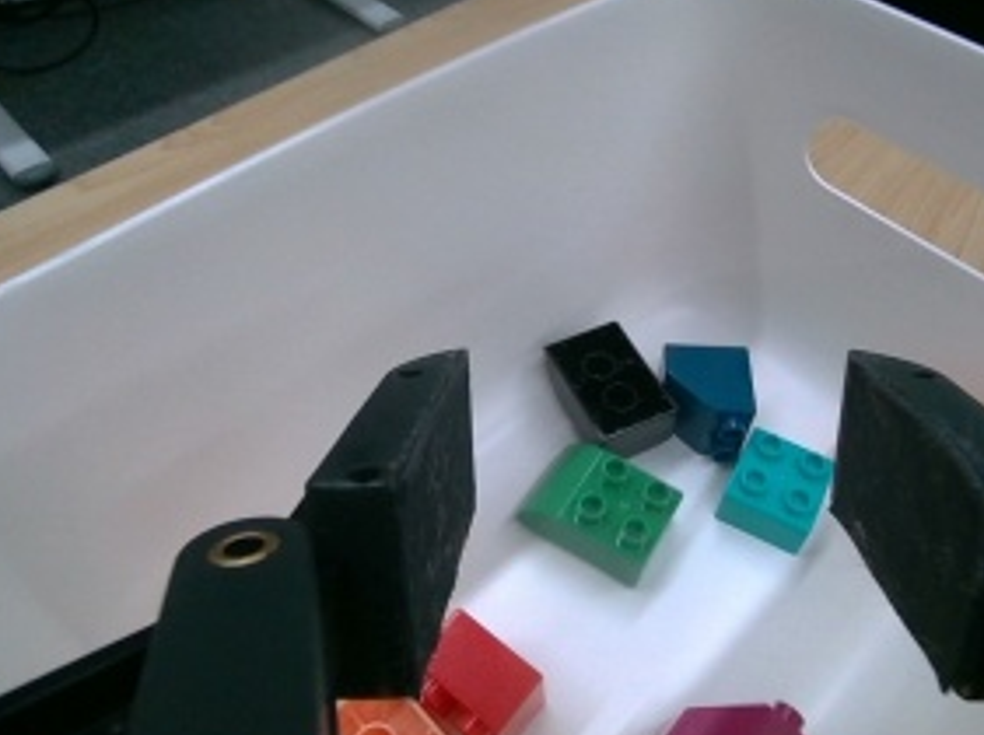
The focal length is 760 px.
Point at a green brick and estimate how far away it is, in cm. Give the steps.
Position in the image: (604, 512)
Opposite edges: (547, 476), (655, 540)
Span in pixels = √((655 − 547)² + (540 − 476)²) = 126 px
True span ≈ 4.3 cm
Distance = focal length × true span ÷ span in pixels = 760 × 4.3 ÷ 126 = 25.9 cm
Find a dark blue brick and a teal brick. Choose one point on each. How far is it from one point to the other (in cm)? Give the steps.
Dark blue brick: pixel (712, 383), depth ≈ 27.1 cm
Teal brick: pixel (775, 488), depth ≈ 26.2 cm
Difference in the image plane ≈ 4.1 cm
Depth difference = 27.1 − 26.2 = 0.9 cm
Distance = √(difference in the image plane² + depth difference²) = √(4.1² + 0.9²) = 4.2 cm
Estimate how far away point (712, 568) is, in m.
0.264
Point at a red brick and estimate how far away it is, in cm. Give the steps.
Position in the image: (484, 684)
Opposite edges: (443, 726), (507, 647)
Span in pixels = √((507 − 443)² + (726 − 647)²) = 102 px
True span ≈ 2.7 cm
Distance = focal length × true span ÷ span in pixels = 760 × 2.7 ÷ 102 = 20.1 cm
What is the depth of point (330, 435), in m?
0.232
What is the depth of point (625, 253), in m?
0.291
